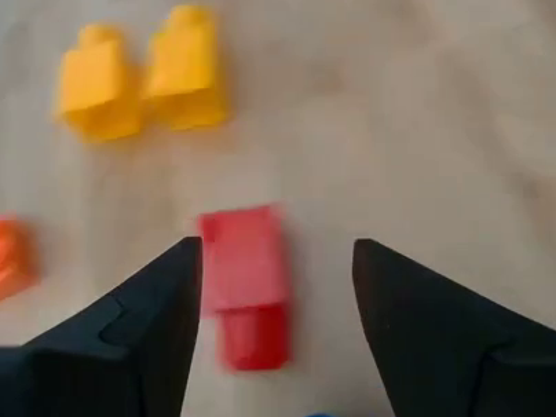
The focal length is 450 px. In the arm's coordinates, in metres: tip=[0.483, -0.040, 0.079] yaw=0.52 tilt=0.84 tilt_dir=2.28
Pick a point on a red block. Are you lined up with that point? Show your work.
Red block: pixel (247, 282)
Where the gripper would land if lowered vertically: (307, 322)
Offset right in the picture ~ -0.019 m
Offset up in the picture ~ 0.009 m
Picture right, in the arm's axes = (cos(yaw), sin(yaw)) = (cos(0.52), sin(0.52)) = (0.868, 0.497)
Picture up, in the arm's axes = (-sin(yaw), cos(yaw)) = (-0.497, 0.868)
Move = offset right * picture right + offset up * picture up = -0.019 * (0.868, 0.497) + 0.009 * (-0.497, 0.868) = (-0.021, -0.002) m
Target = tip + move = (0.483, -0.040) + (-0.021, -0.002) = (0.462, -0.042) m
Length of the move = sqrt((-0.021)**2 + (-0.002)**2) = 0.021 m
Lined up (within 0.02 m)? 0.021 >= 0.02, so no
